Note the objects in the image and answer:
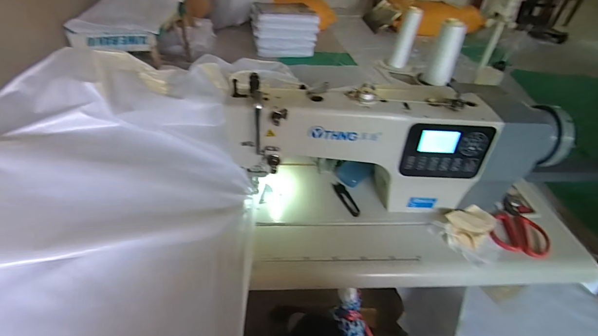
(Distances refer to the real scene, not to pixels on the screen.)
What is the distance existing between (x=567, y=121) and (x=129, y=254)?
77.5cm

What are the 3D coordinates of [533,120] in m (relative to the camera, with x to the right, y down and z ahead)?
(0.454, -0.092, 0.602)

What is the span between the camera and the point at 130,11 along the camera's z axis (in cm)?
218.4

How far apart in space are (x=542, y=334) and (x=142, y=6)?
277.3 cm

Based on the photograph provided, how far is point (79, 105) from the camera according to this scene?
673 mm

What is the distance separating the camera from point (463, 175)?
57.8 cm

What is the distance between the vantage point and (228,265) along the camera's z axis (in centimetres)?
52.3

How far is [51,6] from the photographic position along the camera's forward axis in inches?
75.03

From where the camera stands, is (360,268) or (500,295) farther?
(500,295)

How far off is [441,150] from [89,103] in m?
0.73

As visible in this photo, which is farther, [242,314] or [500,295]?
[500,295]

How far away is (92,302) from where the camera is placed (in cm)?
47.0

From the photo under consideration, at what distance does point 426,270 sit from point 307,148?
1.003 feet

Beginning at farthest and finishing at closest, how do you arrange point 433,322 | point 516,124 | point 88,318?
point 433,322 > point 516,124 > point 88,318

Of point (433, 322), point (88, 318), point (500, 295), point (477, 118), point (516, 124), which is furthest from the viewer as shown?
point (433, 322)

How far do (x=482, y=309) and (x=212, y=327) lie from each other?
1.955 ft

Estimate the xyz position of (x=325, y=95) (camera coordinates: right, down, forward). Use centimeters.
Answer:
(4.5, -12.4, 53.3)

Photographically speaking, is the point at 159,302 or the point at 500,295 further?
the point at 500,295

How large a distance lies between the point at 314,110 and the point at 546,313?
705mm

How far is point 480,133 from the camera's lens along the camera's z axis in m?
0.53

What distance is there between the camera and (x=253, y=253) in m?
0.55

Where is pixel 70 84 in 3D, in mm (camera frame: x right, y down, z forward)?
(-508, -186, 691)

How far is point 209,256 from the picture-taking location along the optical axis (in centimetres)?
53.1
